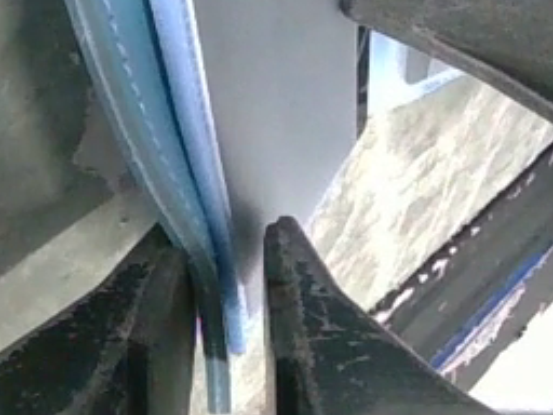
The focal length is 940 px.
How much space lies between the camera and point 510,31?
0.158m

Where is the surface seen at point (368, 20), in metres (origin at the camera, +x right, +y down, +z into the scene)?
(0.016, -0.032, 0.158)

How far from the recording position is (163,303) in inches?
4.14

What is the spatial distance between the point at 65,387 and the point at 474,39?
0.341 ft

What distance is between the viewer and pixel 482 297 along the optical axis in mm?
369

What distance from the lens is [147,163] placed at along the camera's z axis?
12.8 cm

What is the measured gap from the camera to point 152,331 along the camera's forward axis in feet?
0.319

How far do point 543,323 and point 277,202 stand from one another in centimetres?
35.0

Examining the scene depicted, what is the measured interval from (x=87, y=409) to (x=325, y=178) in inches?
4.00

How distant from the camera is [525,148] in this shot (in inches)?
12.87

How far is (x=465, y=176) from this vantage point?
293mm

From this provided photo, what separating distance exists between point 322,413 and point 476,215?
0.259 metres

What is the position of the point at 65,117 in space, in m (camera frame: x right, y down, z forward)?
(-0.032, -0.014, 0.139)

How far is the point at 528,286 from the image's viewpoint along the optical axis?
40.6 centimetres

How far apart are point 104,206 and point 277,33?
0.140 ft

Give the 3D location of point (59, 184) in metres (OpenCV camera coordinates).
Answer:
(-0.034, -0.004, 0.145)

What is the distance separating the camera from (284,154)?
153 mm

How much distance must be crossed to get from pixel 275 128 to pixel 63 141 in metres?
0.033
